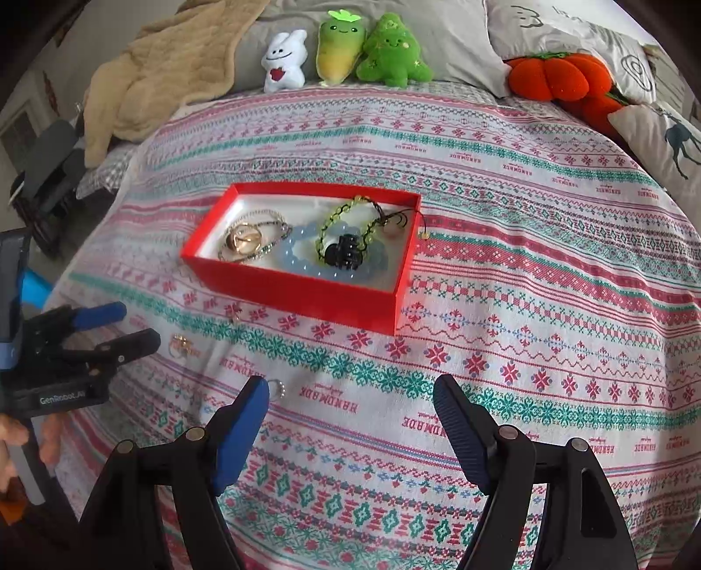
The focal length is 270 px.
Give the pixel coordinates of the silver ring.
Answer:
(277, 387)

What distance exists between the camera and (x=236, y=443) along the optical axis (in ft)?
0.24

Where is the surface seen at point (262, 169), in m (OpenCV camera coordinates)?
(-0.115, -0.178, 0.300)

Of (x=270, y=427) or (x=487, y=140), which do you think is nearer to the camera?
(x=270, y=427)

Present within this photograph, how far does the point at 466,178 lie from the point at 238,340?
0.29 metres

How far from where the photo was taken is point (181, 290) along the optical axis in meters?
0.23

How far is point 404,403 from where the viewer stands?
0.17 meters

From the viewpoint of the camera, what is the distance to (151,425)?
16.7 centimetres

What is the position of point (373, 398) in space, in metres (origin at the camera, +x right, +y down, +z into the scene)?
(0.014, 0.059, 0.171)

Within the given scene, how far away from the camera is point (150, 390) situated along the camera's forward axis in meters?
0.18

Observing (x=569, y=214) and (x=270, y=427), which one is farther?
(x=569, y=214)

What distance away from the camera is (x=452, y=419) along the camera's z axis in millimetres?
89

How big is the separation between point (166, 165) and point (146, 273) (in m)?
0.35

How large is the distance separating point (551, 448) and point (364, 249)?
0.534 ft

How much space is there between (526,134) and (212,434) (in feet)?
1.55

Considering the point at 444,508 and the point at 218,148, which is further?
the point at 218,148

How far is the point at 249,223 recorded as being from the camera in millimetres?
223

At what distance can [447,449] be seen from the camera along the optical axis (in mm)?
148
